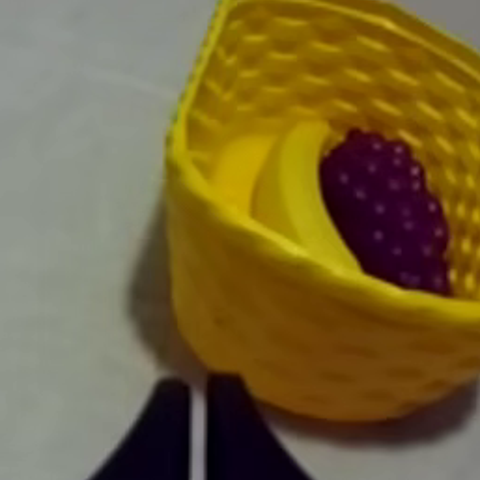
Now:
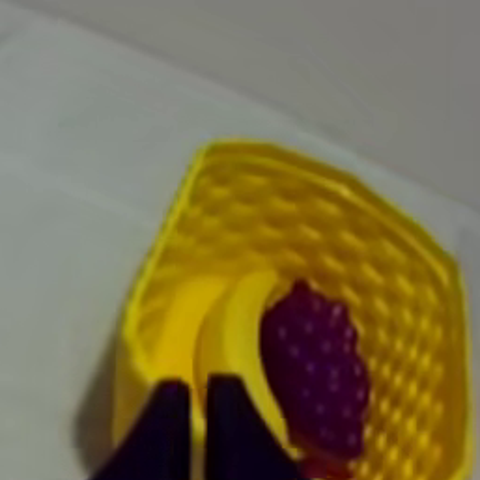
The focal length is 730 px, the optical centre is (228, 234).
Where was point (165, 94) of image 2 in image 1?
out of view
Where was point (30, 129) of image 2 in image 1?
[44, 24]
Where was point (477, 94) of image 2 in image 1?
out of view
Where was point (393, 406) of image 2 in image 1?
[475, 243]
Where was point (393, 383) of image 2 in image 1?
[471, 221]
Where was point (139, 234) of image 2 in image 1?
[173, 107]
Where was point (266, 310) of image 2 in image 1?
[322, 158]
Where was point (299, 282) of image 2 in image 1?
[353, 131]
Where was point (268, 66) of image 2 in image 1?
out of view
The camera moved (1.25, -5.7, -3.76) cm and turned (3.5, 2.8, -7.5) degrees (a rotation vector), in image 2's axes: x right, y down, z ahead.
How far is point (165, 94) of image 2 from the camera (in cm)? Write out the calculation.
In image 1: out of view, so can't triangulate
Depth by eye ≈ 62.5 cm
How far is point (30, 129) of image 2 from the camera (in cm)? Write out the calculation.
In image 1: (44, 24)
Lens distortion: too large to triangulate
Depth by eye ≈ 52.6 cm
